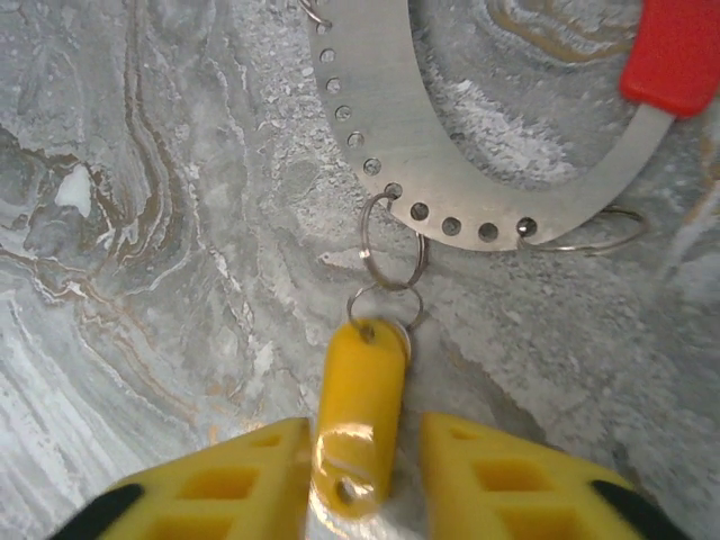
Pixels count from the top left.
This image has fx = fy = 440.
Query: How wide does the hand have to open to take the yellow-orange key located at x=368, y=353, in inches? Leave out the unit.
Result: 0.7
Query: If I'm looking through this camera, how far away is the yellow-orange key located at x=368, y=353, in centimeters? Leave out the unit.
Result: 10.4
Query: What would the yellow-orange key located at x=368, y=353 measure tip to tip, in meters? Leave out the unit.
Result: 0.045
